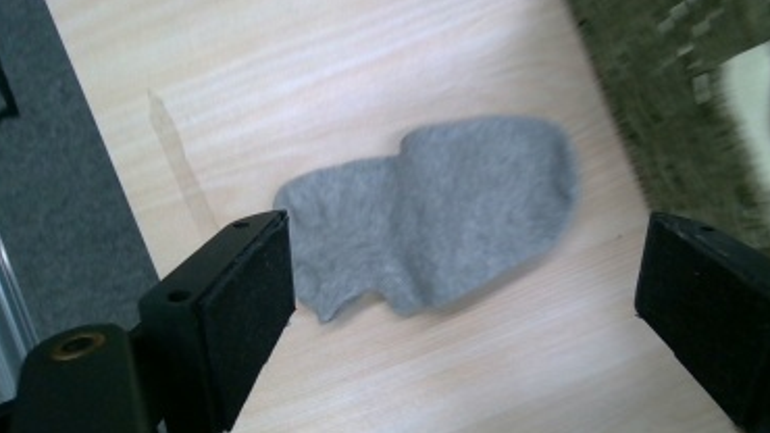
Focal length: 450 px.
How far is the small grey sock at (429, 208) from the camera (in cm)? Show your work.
Actual size ~ 8.1 cm
Endpoints: (402, 140), (464, 295)
Apparent size = sqrt((464 - 402)**2 + (295 - 140)**2) = 167 px
Distance = focal length * actual size / apparent size = 450 * 8.1 / 167 = 21.8 cm
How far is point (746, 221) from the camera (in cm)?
16.2
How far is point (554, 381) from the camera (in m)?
0.224
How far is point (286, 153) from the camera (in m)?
0.223
